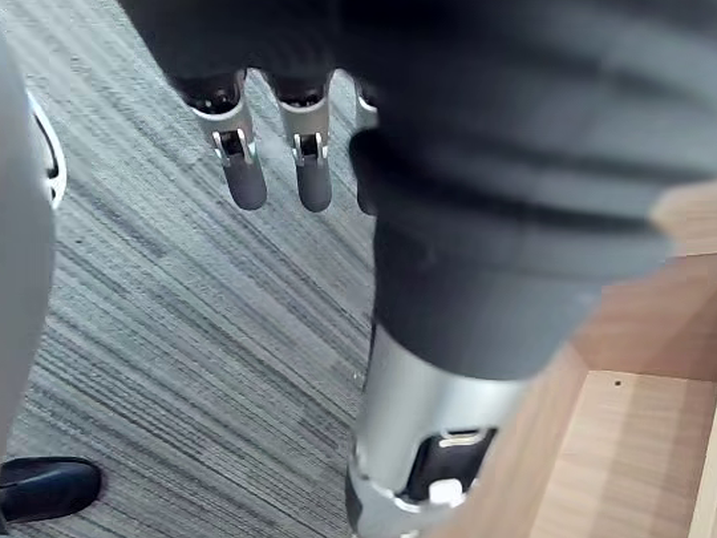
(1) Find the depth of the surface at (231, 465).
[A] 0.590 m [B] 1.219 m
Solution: A
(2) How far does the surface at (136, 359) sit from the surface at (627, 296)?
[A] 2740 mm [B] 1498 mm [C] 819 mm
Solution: C
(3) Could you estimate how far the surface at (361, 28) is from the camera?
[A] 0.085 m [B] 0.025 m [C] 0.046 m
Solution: C
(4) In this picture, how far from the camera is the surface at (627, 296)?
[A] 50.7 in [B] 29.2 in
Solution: B
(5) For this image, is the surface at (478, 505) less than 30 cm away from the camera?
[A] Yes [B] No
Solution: B
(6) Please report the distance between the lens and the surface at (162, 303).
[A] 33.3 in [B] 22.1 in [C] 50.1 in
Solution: B
